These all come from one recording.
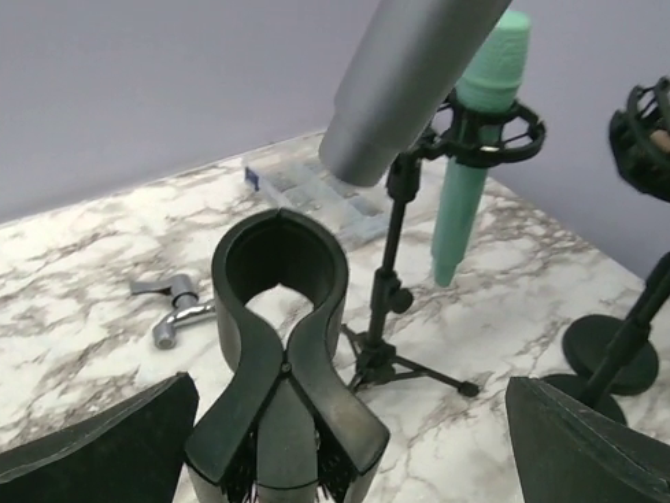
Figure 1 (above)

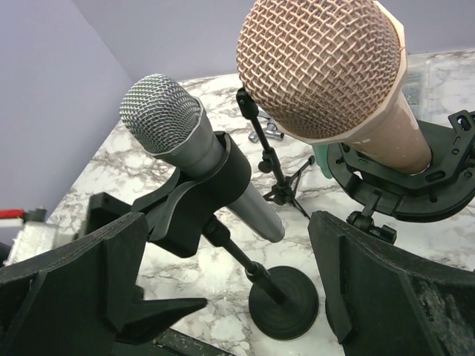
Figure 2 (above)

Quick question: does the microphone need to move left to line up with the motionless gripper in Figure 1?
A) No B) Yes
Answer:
B) Yes
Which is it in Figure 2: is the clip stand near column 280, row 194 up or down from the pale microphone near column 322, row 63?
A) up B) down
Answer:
B) down
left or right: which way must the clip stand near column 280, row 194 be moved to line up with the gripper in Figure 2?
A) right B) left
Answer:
B) left
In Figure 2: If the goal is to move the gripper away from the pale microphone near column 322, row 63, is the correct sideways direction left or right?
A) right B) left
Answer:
B) left
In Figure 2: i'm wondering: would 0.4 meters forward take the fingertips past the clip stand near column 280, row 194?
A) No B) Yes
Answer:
B) Yes
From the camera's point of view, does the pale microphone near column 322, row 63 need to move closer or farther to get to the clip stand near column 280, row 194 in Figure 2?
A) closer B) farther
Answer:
B) farther
